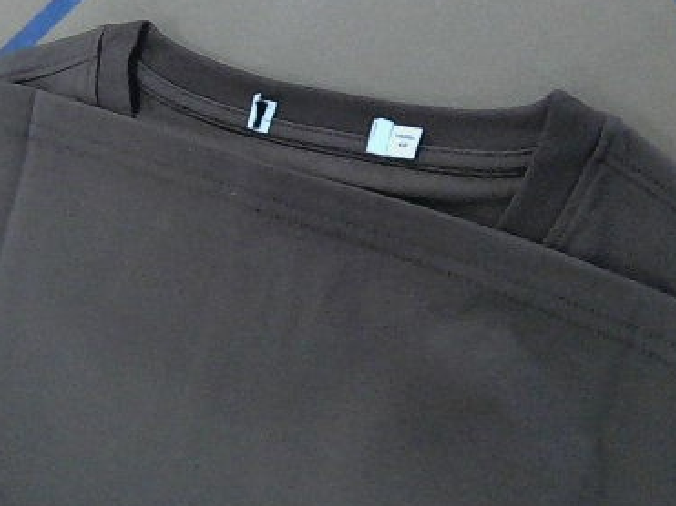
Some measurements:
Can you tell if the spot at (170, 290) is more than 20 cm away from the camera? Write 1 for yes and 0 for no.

1

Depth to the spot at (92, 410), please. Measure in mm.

about 336 mm

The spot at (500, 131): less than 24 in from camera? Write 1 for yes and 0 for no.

1

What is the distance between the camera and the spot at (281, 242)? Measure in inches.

about 12.1 in

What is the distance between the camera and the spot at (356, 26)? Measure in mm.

about 314 mm

